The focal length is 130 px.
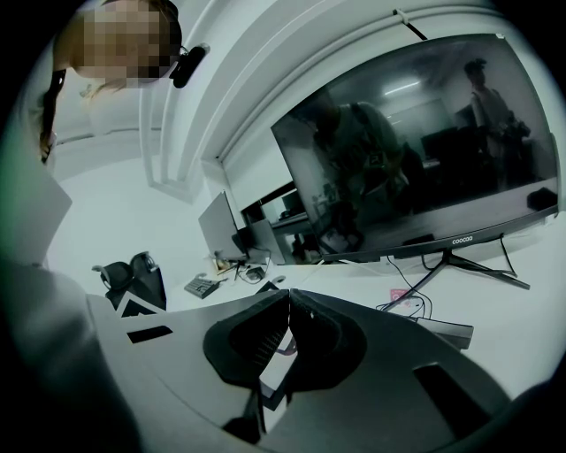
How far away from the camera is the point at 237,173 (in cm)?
108.3

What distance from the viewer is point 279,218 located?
1.046 meters

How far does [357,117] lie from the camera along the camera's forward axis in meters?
0.174

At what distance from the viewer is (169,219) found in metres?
1.329

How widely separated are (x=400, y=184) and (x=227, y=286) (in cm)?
78.5

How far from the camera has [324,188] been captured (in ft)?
0.858

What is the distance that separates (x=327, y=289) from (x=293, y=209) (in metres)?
0.661

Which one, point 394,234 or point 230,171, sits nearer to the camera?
point 394,234

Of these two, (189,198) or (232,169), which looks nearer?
(232,169)

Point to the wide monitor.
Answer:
(424,151)

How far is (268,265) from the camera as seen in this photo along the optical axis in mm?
677

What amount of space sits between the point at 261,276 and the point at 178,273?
4.807 feet

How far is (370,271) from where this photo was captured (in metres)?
0.347

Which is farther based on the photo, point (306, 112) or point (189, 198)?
point (189, 198)

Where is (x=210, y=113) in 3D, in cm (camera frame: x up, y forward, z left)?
(86.8, 76.8, 60.7)

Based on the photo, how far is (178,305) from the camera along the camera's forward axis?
1.824ft

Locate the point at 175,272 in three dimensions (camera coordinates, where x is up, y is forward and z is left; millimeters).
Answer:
(-563, 1280, 1372)

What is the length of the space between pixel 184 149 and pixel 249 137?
77.6 cm
